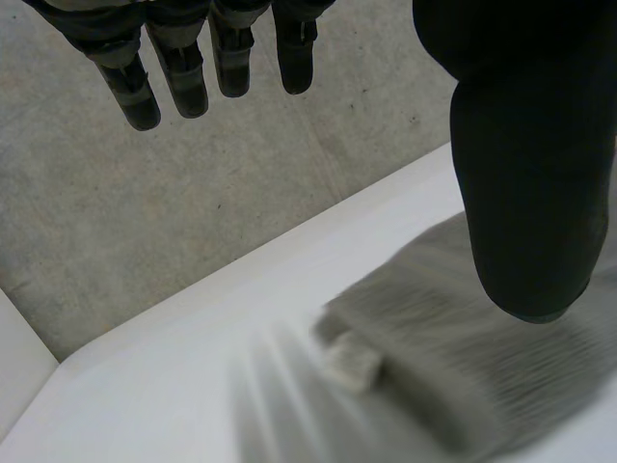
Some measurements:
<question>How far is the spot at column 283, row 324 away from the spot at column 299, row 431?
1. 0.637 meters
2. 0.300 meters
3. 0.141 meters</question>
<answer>3. 0.141 meters</answer>
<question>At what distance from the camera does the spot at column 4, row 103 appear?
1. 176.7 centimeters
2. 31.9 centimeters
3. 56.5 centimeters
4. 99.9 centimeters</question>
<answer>3. 56.5 centimeters</answer>
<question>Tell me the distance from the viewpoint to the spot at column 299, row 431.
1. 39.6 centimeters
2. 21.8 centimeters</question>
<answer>2. 21.8 centimeters</answer>
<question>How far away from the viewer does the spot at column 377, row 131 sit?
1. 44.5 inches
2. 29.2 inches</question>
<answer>2. 29.2 inches</answer>
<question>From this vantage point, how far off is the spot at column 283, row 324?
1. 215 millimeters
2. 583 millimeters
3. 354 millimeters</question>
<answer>3. 354 millimeters</answer>
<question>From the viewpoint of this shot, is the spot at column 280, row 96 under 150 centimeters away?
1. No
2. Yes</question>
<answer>2. Yes</answer>
